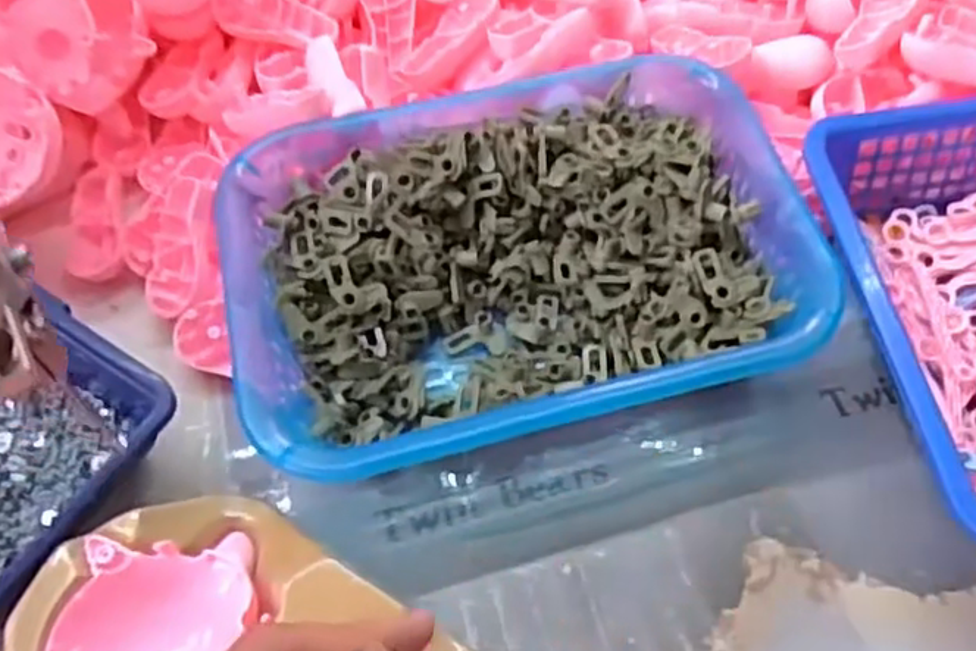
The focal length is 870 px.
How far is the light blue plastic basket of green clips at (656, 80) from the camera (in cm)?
41.0
